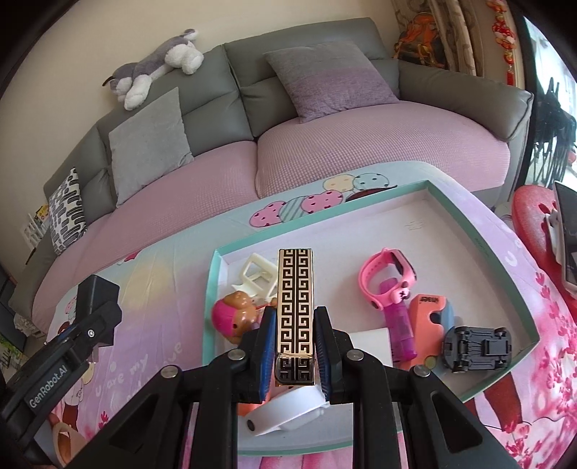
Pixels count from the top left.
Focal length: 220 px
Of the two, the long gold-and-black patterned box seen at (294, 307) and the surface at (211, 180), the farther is the surface at (211, 180).
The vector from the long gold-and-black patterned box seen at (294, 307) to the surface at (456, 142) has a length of 59.6 centimetres.
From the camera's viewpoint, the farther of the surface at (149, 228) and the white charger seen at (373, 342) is the surface at (149, 228).
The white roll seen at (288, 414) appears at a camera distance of 11.7 centimetres.
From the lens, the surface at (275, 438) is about 13.9 centimetres away.
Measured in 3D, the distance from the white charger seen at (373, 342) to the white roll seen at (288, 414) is 7.9 centimetres.
